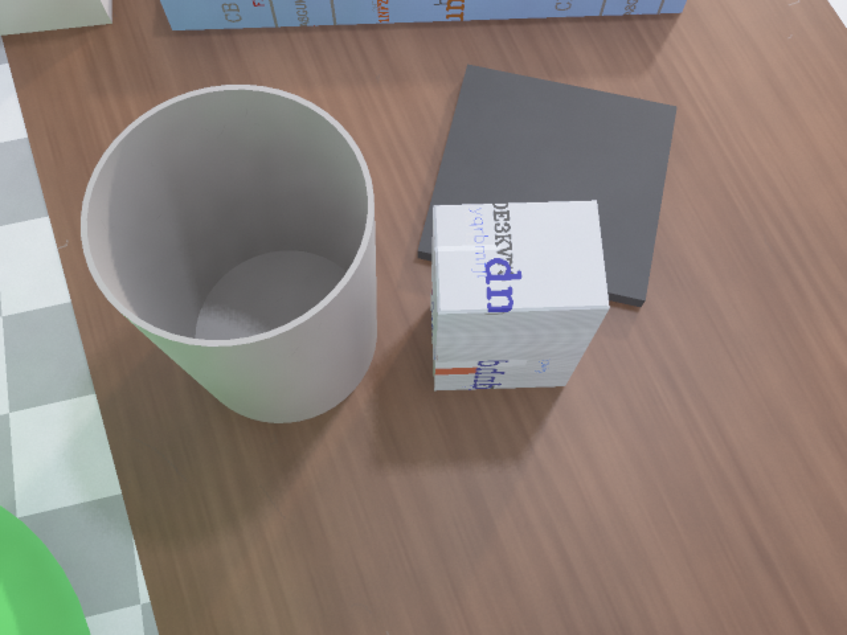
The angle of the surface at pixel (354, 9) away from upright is 0°.
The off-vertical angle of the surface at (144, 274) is 2°.
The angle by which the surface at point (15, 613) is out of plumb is 6°.
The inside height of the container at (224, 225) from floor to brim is 10.4 centimeters.
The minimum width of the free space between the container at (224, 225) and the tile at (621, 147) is 2.5 centimeters.
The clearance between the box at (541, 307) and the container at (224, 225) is 1.8 centimeters.
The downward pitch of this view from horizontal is 70°.
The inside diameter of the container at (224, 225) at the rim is 7.8 centimeters.
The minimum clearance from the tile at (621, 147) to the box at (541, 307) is 0.5 centimeters.
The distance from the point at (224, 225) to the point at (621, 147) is 16.6 centimeters.
